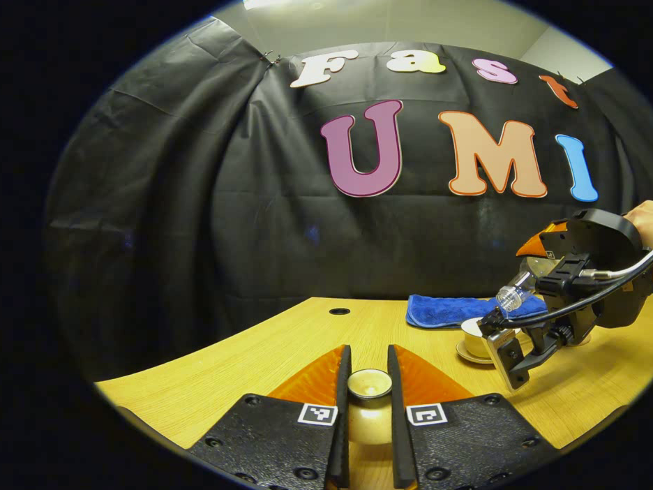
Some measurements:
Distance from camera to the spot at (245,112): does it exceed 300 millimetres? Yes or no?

Yes.

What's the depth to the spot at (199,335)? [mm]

About 553 millimetres.

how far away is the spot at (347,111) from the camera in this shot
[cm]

About 63.6 centimetres.

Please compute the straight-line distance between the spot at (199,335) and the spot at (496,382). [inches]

About 28.4 inches.

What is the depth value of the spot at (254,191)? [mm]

About 660 millimetres.

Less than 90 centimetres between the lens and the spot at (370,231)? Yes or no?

Yes.

